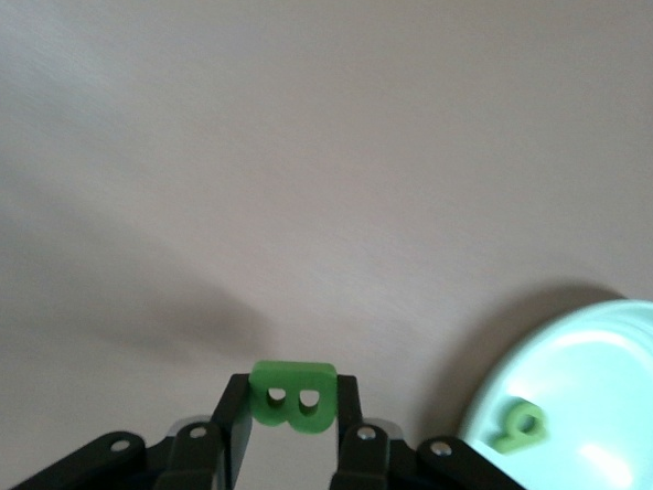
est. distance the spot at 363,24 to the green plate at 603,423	10.9 inches
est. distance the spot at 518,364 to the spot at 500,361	0.5 inches
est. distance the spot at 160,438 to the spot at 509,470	7.8 inches
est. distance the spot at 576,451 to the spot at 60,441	11.4 inches
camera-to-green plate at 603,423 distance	10.5 inches
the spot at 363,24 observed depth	8.5 inches
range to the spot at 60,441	7.5 inches
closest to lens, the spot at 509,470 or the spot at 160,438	the spot at 160,438
